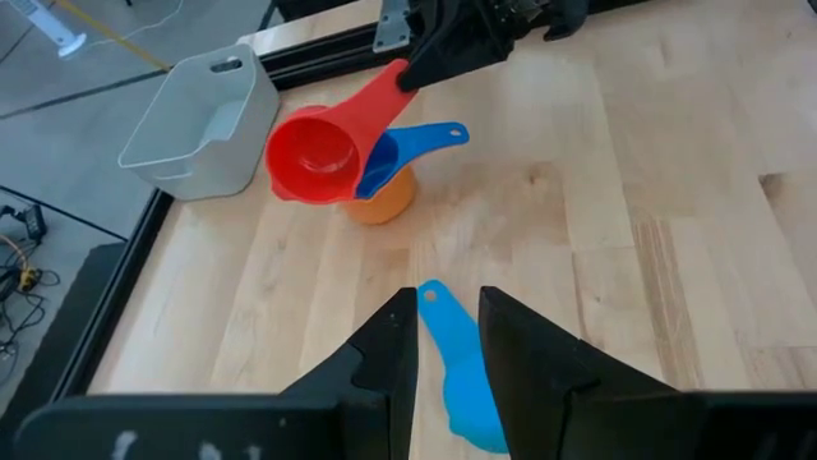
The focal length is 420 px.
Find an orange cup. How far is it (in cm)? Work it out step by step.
Pixel: (373, 211)
Opposite edges: (352, 219), (415, 182)
Size in the image = sqrt((415 - 352)**2 + (219 - 182)**2) = 73 px
Physical size ~ 7.0 cm
Distance = focal length * physical size / size in the image = 420 * 7.0 / 73 = 40.3 cm
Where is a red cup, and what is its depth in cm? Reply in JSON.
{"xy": [322, 142], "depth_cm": 32.2}
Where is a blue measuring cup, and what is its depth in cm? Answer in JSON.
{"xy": [404, 145], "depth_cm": 37.5}
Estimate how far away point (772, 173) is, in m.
0.31
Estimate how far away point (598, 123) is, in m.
0.38
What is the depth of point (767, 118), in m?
0.33
